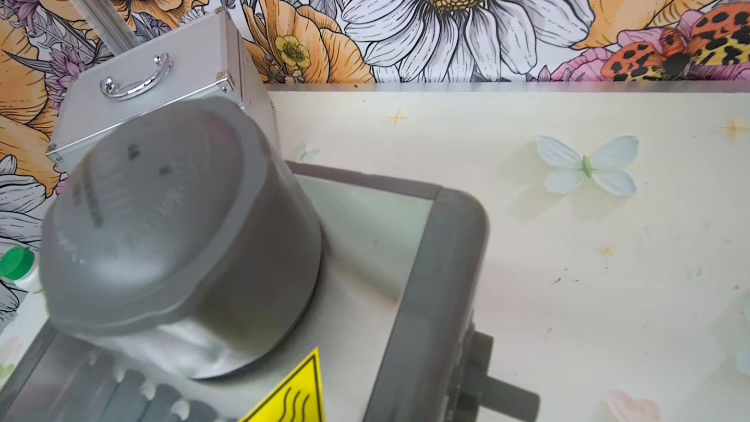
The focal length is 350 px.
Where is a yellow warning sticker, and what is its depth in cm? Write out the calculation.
Pixel: (296, 414)
Edges: (238, 421), (324, 411)
Span in pixels = sqrt((324 - 238)^2 + (421 - 411)^2) = 87 px
True span ≈ 2.8 cm
Distance = focal length * true span / span in pixels = 350 * 2.8 / 87 = 11.3 cm
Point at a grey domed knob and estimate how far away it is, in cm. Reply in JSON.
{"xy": [172, 226], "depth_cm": 8.5}
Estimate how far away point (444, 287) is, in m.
0.119
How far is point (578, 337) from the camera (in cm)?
34.5
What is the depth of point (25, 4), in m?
0.537
